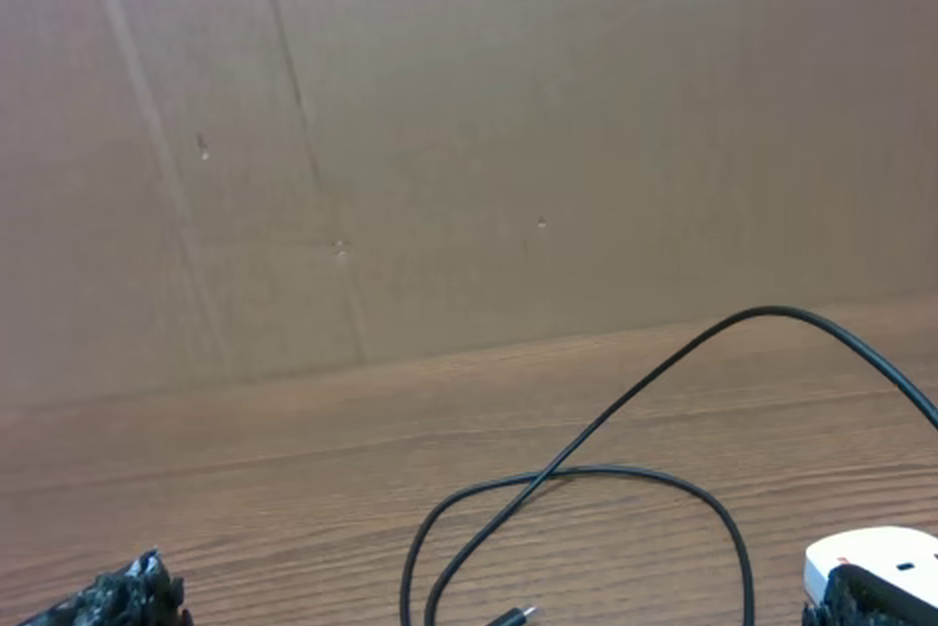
What distance is the white power strip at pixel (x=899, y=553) from the camera at? Roughly is fine. 30cm
Is the white power strip further left than the gripper is? no
